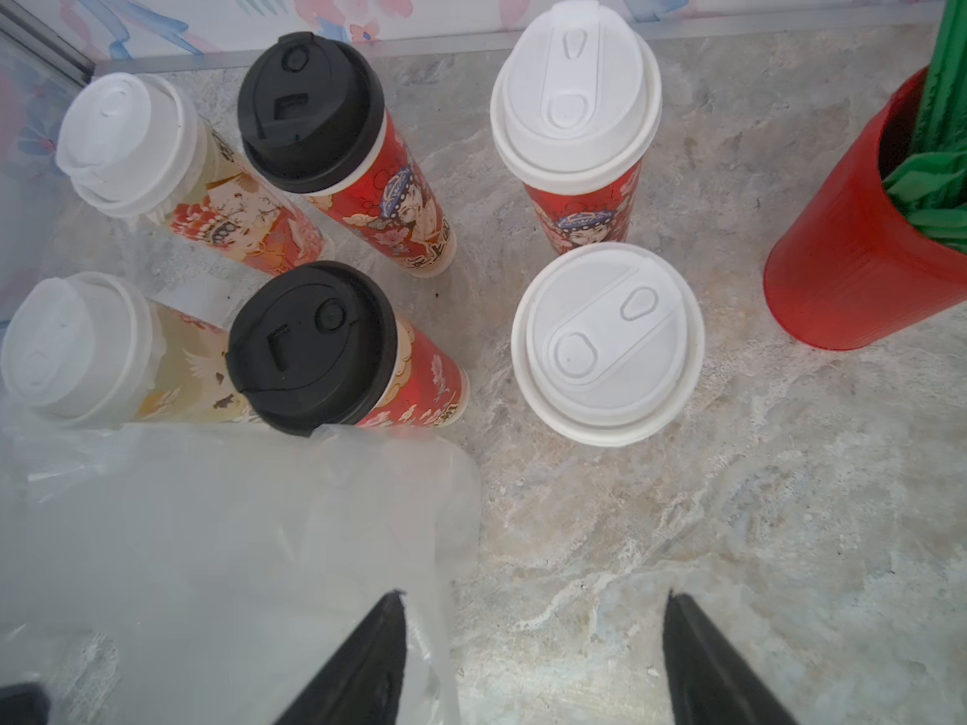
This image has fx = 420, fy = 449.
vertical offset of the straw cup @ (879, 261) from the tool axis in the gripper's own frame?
up by 3.9 centimetres

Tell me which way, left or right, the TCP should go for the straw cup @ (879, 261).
right

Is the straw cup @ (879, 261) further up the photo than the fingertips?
yes

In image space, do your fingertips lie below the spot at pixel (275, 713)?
no

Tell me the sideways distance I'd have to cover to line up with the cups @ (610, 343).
right by 2.8 centimetres

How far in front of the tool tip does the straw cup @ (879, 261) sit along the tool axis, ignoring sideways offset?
around 16.4 centimetres

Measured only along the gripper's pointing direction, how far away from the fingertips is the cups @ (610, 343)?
around 11.2 centimetres

